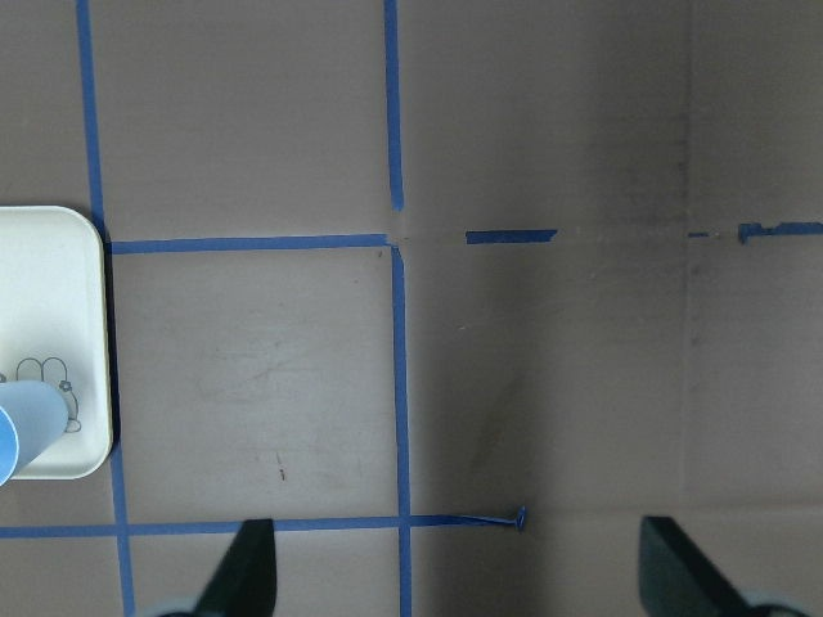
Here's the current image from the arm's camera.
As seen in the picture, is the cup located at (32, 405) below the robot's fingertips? No
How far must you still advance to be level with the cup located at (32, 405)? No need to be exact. 11 inches
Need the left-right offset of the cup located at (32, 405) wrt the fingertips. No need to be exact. Left: 12 inches
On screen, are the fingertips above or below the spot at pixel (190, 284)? Below
